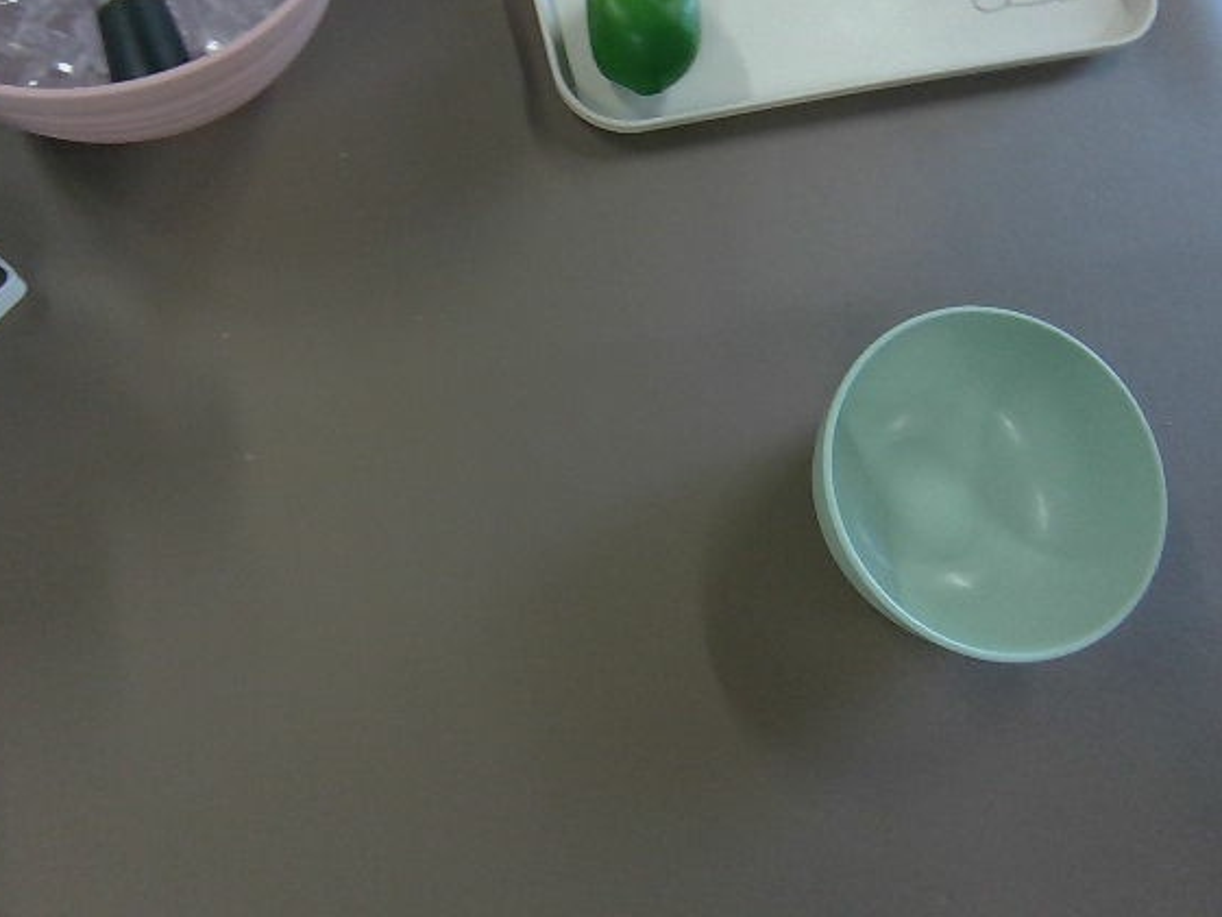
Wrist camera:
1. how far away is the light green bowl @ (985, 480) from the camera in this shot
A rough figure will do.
43 cm.
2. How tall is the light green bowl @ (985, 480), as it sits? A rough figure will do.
5 cm.
